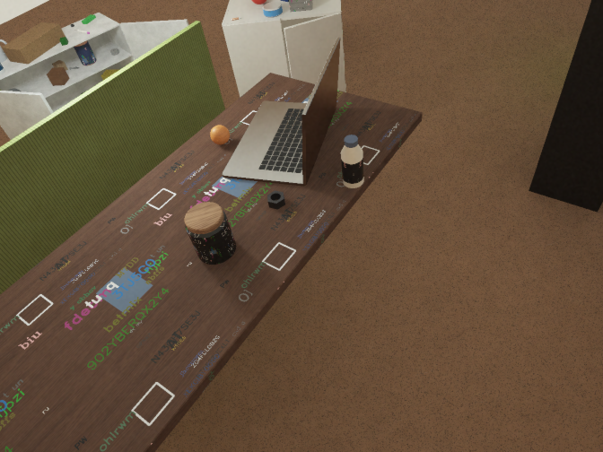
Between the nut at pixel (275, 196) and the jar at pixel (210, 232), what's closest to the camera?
the jar

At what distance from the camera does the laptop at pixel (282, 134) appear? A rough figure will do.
126 centimetres

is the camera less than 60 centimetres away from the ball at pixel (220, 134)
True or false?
false

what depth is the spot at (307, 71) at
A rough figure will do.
211 centimetres

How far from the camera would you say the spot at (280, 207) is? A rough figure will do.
109 centimetres

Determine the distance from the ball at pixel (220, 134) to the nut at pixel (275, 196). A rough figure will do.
27 centimetres

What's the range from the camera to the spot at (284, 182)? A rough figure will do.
114 centimetres

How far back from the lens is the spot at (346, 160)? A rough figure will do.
105 centimetres

